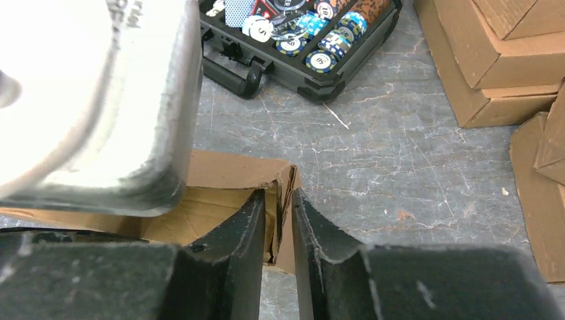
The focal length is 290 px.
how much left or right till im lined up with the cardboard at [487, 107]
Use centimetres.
24.3 cm right
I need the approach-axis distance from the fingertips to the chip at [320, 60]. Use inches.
10.6 in
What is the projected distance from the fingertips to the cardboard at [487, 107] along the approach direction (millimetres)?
179 mm
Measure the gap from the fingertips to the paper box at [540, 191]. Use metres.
0.323 m
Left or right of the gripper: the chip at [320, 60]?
right
